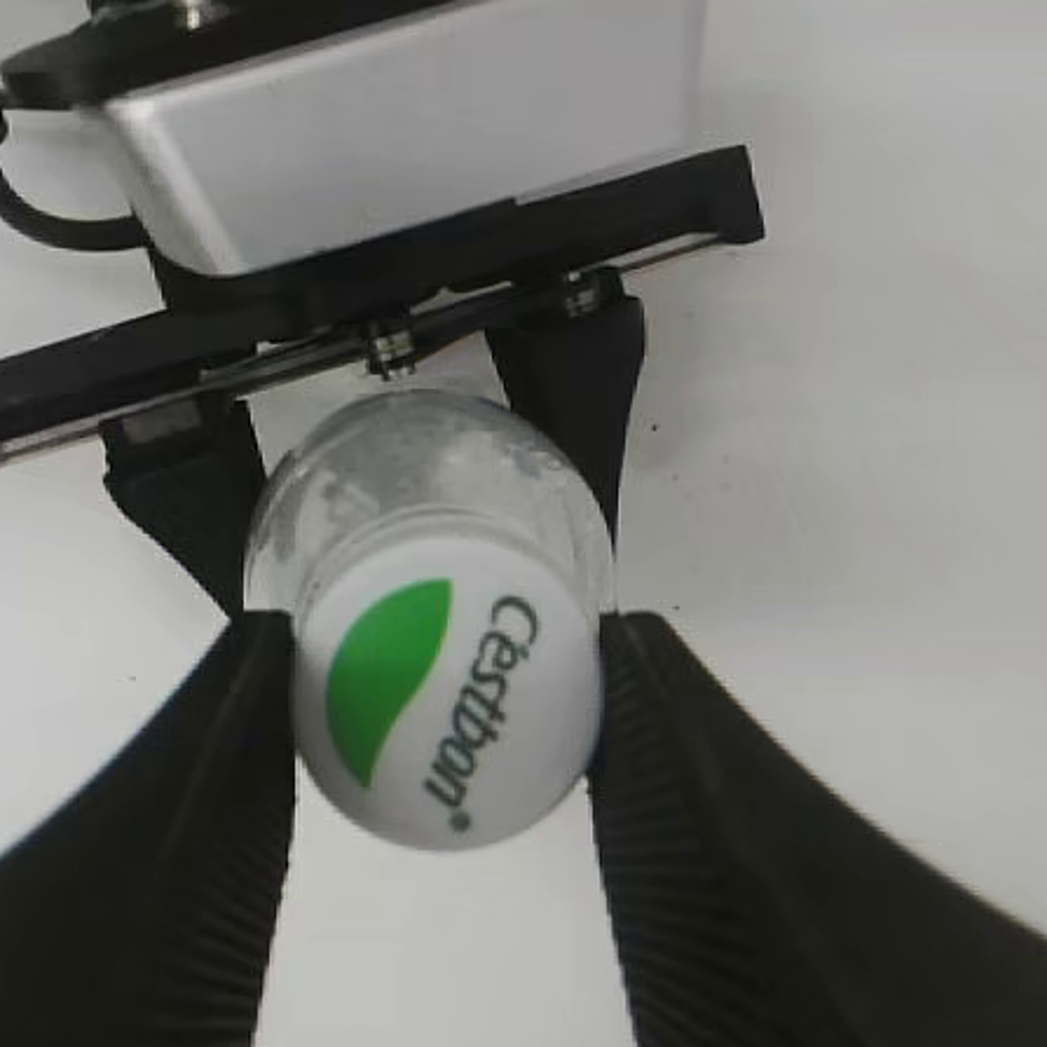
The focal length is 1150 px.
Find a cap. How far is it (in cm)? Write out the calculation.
Position in the image: (443, 706)
Edges: (447, 532), (447, 849)
Apparent size = 849 - 532 = 317 px
Physical size ~ 3.1 cm
Depth = focal length * physical size / apparent size = 1150 * 3.1 / 317 = 11.2 cm
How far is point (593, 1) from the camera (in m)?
0.129
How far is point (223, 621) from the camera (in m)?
0.286
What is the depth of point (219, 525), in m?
0.209
